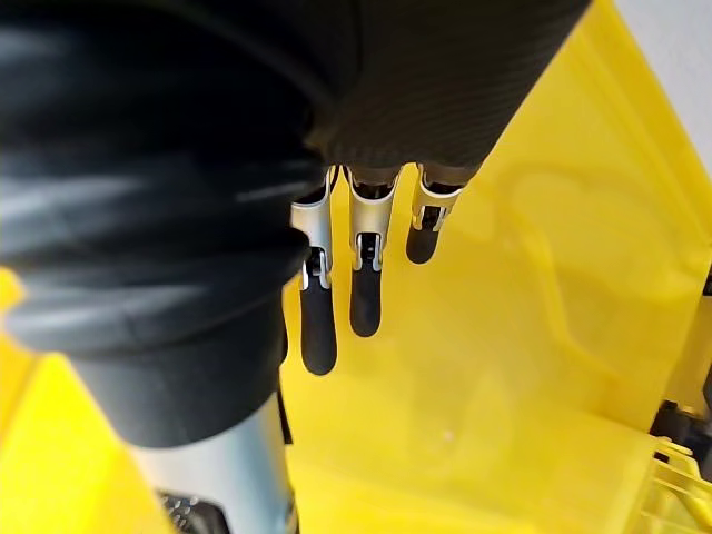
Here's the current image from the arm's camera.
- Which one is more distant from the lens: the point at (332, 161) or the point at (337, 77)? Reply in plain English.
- It would be the point at (332, 161).
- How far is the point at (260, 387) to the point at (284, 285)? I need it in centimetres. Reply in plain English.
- Looks like 2.1 cm.
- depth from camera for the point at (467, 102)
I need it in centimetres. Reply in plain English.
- 6.4 cm.
